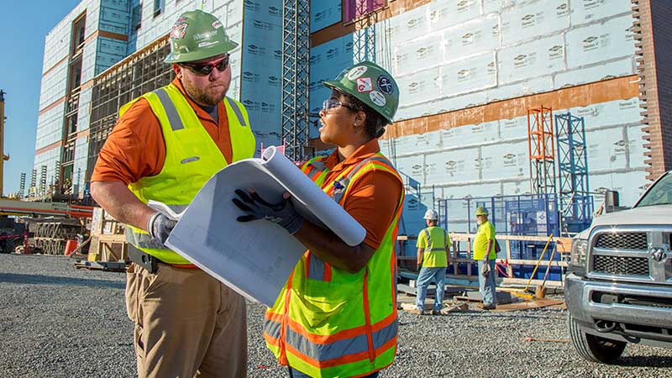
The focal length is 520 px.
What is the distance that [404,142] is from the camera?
77.3 ft

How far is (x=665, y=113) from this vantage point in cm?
1584

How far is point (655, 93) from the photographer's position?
622 inches

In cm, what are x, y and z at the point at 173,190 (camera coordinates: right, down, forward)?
(-66, 1, 210)

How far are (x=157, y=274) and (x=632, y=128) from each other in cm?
1777

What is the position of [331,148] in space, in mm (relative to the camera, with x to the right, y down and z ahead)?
(-230, -2031, 25703)

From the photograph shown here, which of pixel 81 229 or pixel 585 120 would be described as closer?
pixel 585 120

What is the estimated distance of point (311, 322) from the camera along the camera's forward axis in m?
1.84

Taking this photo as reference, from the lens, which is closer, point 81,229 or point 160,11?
point 81,229

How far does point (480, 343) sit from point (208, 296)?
5.04 meters

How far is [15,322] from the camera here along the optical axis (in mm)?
7117

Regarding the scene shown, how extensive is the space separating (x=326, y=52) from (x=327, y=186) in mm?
26588

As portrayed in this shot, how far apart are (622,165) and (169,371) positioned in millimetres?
17628

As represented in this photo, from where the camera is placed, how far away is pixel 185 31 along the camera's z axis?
7.23ft

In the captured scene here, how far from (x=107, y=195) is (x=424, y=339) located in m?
5.49

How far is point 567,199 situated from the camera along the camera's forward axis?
699 inches

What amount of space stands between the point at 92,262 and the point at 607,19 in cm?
1884

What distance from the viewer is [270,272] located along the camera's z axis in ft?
5.64

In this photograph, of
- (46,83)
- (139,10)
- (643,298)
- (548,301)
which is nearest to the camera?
(643,298)

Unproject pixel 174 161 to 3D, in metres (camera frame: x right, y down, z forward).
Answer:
(-0.65, -0.11, 2.07)

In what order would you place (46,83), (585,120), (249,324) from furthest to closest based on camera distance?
1. (46,83)
2. (585,120)
3. (249,324)

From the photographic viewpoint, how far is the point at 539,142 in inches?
718

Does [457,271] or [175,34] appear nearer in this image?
[175,34]
